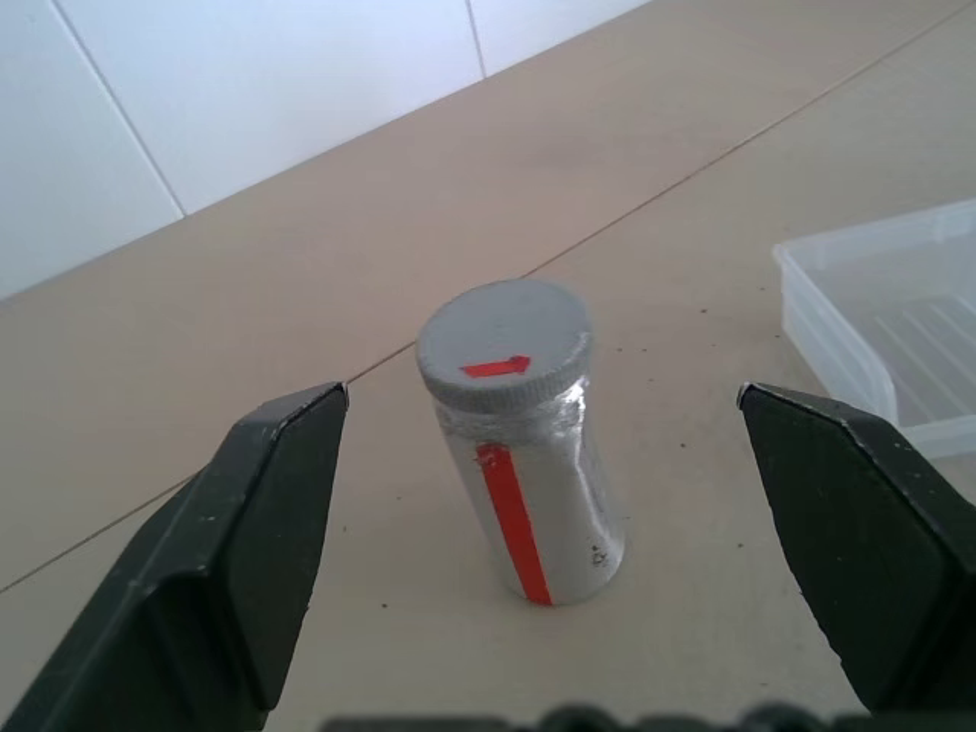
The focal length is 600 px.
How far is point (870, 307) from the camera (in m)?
0.295
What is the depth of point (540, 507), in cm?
17.7
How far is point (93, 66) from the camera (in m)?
0.542
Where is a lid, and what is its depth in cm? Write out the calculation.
Position in the image: (507, 346)
Edge pixels: (421, 374), (588, 319)
Apparent span = √((588 − 421)² + (374 − 319)²) = 176 px
True span ≈ 4.6 cm
Depth = focal length × true span ÷ apparent span = 600 × 4.6 ÷ 176 = 15.7 cm
